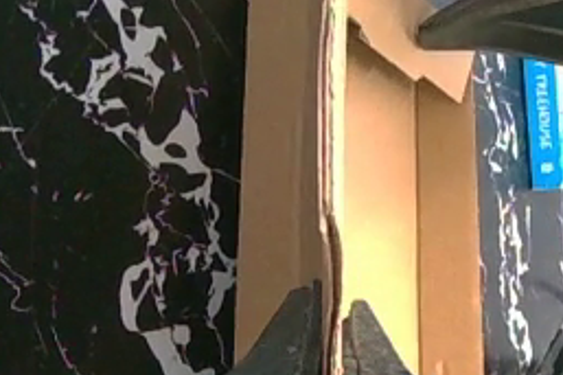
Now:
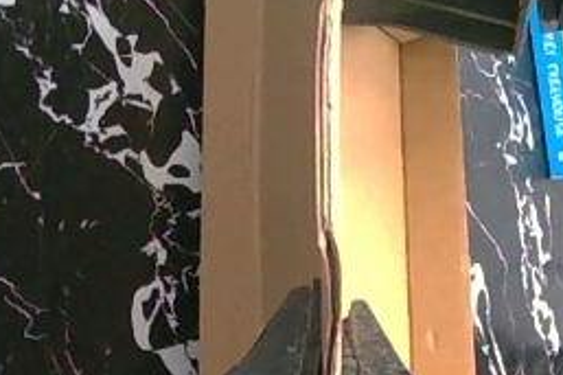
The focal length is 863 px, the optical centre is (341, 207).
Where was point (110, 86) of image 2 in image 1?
[112, 58]
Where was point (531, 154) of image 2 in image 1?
[515, 164]
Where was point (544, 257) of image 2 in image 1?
[522, 267]
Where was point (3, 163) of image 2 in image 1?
[0, 126]
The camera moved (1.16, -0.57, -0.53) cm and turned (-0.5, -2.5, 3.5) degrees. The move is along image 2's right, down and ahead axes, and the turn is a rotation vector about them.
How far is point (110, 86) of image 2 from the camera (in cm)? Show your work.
Same point in image 1: (112, 58)
Lens distortion: small
Without the rotation = (112, 58) rotated by (0.5, 2.5, -3.5) degrees = (143, 65)
Shift in x = 143 - 110 = 33 px
Pixels from centre = 143 - 341 = -198 px
Depth = (focal length * move right - pixels from centre * move ahead) / shift = (863 * 1.16 - (-198) * (-0.53)) / 33 = (1001.08 - 104.94) / 33 = 896.14 / 33 = 27.2 cm
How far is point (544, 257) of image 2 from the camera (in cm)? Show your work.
Same point in image 1: (522, 267)
Lens distortion: small
Without the rotation = (522, 267) rotated by (0.5, 2.5, -3.5) degrees = (565, 248)
Shift in x = 565 - 544 = 21 px
Pixels from centre = 565 - 341 = 224 px
Depth = (focal length * move right - pixels from centre * move ahead) / shift = (863 * 1.16 - 224 * (-0.53)) / 21 = (1001.08 - (-118.72)) / 21 = 1119.8 / 21 = 53.3 cm
